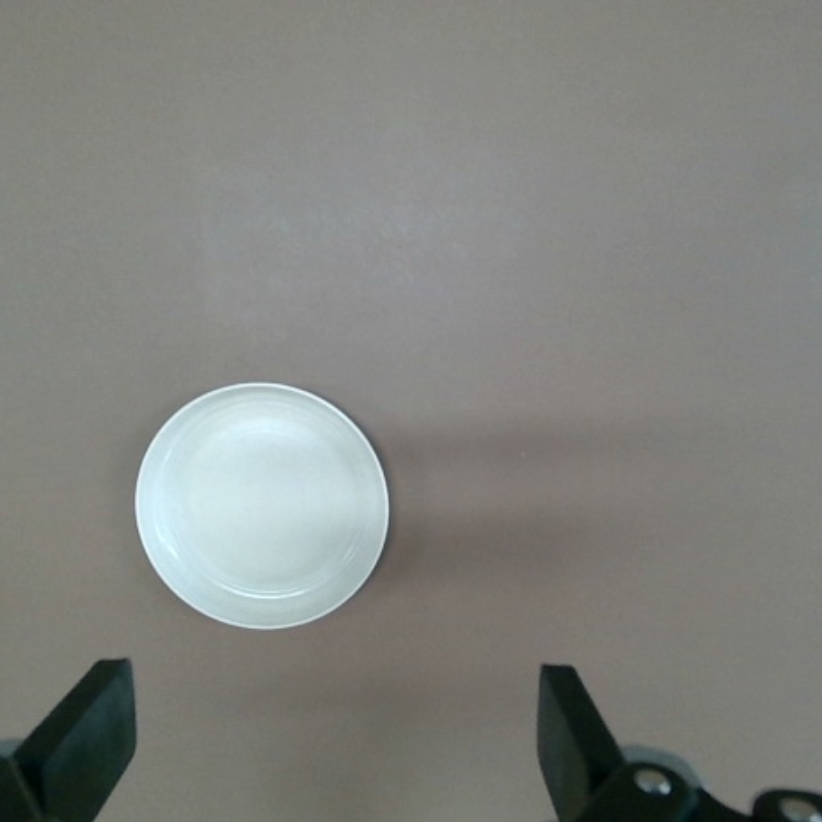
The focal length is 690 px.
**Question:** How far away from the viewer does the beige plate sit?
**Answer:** I'd say 558 millimetres.

